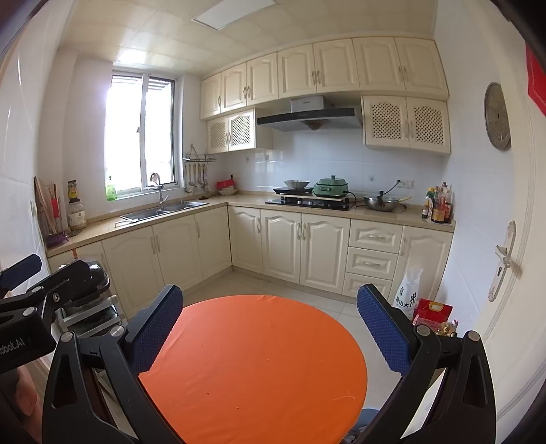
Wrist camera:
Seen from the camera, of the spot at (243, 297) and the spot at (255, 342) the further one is the spot at (243, 297).
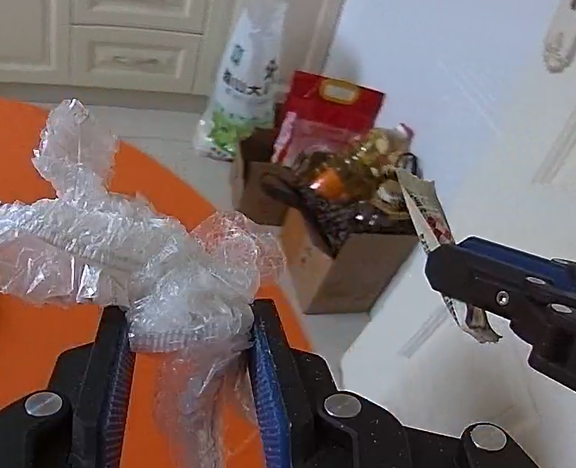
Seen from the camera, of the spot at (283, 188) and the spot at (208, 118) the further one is the spot at (208, 118).
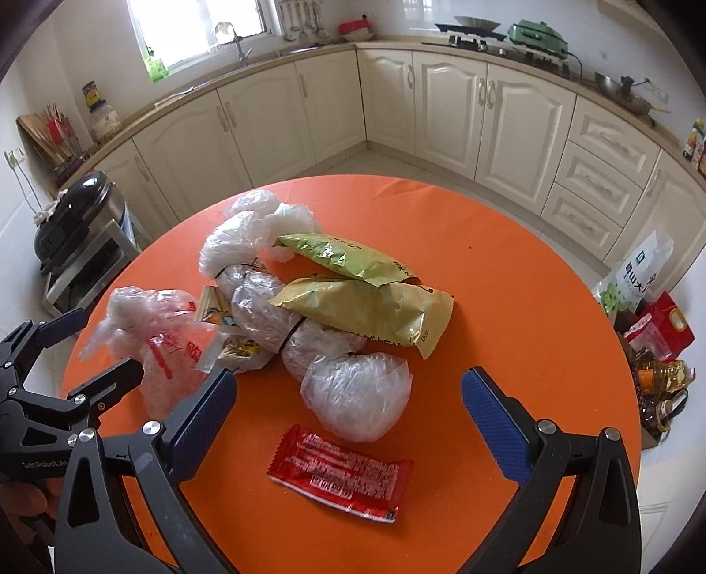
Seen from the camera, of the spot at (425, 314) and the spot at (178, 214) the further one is the spot at (178, 214).
